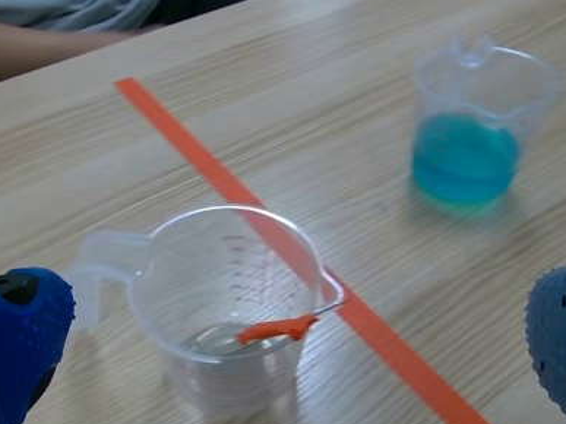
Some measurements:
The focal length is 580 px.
> Is point column 151, row 228 or is point column 142, row 113 the farther one from the camera? Return JSON.
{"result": "point column 142, row 113"}
> Who's farther from the camera here, point column 258, row 228 or point column 309, row 161? Return JSON.
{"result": "point column 309, row 161"}
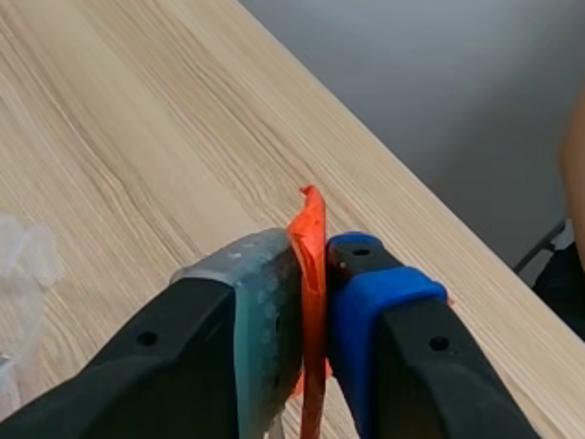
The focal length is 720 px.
> Is point column 401, row 48 or is the red tag seen at column 308, row 357 the farther one from the camera? Return JSON.
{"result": "point column 401, row 48"}
> Who's farther from the camera here, point column 363, row 94 or point column 477, row 406? Return JSON.
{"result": "point column 363, row 94"}
